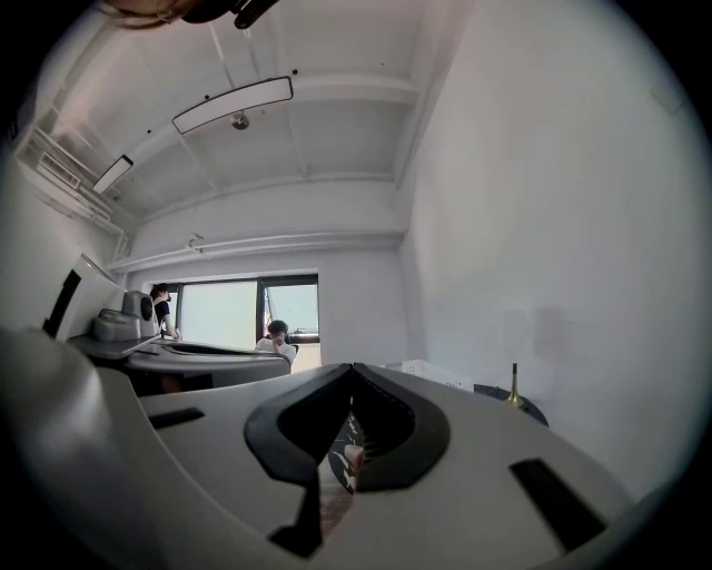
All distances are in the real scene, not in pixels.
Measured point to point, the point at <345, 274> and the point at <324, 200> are 103cm apart.
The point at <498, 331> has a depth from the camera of 62cm.
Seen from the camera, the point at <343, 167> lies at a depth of 213cm.
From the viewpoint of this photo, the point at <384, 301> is 196cm away.
